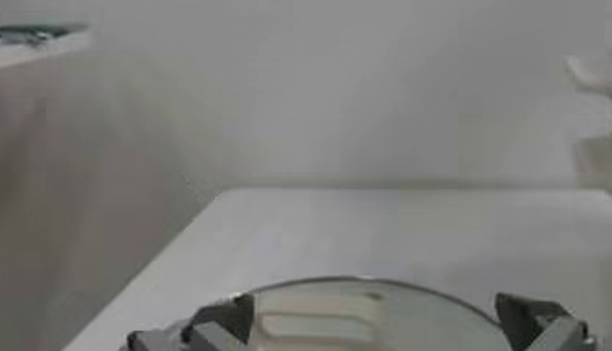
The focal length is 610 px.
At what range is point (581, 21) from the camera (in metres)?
0.631

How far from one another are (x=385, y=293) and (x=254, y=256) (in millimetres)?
150

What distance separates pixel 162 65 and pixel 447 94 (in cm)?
35.5

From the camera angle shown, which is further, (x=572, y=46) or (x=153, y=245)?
(x=153, y=245)

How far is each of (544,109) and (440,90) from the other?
0.392 ft

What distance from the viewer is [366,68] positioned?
27.87 inches

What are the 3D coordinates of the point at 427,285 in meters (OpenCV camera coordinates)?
(0.103, 0.093, 0.507)

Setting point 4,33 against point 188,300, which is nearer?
point 188,300

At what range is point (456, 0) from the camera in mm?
658

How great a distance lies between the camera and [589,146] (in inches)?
15.46

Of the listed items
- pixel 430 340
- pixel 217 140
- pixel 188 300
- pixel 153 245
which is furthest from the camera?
pixel 153 245

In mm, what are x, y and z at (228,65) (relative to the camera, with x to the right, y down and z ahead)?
(-93, -135, 750)

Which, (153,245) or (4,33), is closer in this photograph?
(4,33)

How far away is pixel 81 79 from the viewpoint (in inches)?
31.78

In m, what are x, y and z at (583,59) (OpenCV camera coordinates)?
(0.174, -0.072, 0.369)

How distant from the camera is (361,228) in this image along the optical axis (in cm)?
63.1

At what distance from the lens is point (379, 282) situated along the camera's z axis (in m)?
0.518

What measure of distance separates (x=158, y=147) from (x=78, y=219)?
177 mm

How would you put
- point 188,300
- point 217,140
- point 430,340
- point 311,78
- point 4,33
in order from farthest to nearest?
point 217,140 > point 311,78 > point 4,33 > point 188,300 > point 430,340

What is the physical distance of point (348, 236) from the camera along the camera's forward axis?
2.016 ft

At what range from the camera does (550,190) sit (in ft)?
2.221

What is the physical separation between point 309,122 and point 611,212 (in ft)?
1.164
